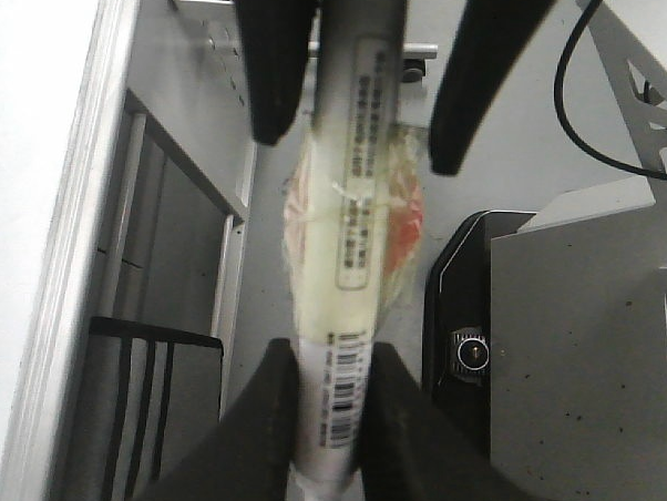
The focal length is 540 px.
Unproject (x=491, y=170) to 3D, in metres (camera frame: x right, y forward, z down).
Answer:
(0.326, 1.125, -0.166)

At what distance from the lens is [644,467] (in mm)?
513

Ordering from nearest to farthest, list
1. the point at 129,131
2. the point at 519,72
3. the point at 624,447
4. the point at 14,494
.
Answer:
the point at 14,494 < the point at 129,131 < the point at 624,447 < the point at 519,72

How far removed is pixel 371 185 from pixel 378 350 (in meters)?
0.035

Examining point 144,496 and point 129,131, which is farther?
point 129,131

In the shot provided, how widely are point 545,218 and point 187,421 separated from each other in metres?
0.627

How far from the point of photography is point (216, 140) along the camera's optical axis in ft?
1.893

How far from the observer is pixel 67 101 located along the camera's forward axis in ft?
0.862

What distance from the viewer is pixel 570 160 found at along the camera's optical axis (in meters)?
1.120

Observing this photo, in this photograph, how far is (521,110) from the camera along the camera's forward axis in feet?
3.773

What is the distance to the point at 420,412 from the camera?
87 millimetres

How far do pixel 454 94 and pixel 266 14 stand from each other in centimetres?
2.9

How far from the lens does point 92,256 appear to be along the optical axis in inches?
10.35

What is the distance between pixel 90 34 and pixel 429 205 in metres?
0.900

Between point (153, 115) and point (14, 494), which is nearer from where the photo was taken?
point (14, 494)

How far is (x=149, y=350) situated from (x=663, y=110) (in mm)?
441

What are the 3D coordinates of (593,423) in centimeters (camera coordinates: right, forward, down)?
(27.3, 58.8, 18.2)

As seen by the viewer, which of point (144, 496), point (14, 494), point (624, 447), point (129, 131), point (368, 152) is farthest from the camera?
point (624, 447)

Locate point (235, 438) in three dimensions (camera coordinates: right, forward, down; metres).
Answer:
(-0.014, 0.077, 0.026)

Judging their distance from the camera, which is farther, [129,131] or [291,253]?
[129,131]

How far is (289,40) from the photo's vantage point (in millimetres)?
79

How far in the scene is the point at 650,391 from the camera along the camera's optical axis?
51.0cm

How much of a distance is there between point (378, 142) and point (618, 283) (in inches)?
21.87
